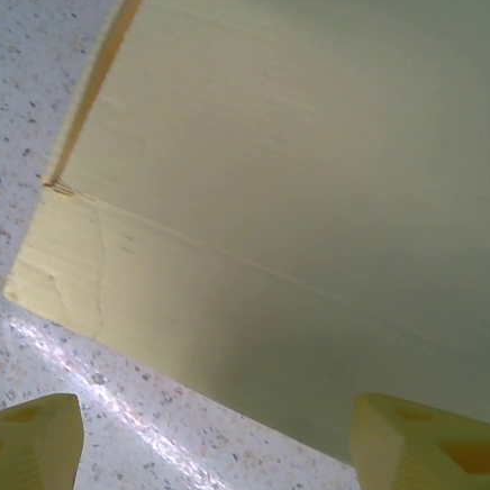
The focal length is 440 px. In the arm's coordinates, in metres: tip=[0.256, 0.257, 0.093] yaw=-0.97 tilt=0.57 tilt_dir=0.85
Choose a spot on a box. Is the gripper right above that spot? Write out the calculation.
Box: at (298, 191)
Where the gripper would land: (233, 383)
Offset right in the image ≈ 0.021 m
Offset up in the image ≈ 0.055 m
Image right, in the arm's axes = (cos(yaw), sin(yaw)) = (cos(-0.97), sin(-0.97)) = (0.565, -0.825)
Image up, in the arm's axes = (-sin(yaw), cos(yaw)) = (0.825, 0.565)
Move = offset right × image right + offset up × image up = 0.021 × (0.565, -0.825) + 0.055 × (0.825, 0.565) = (0.057, 0.014) m
Goal = tip + move = (0.256, 0.257) + (0.057, 0.014) = (0.313, 0.271) m
Length of the move = √(0.057² + 0.014²) = 0.059 m
Lined up (within 0.02 m)? 0.059 ≥ 0.02, so no
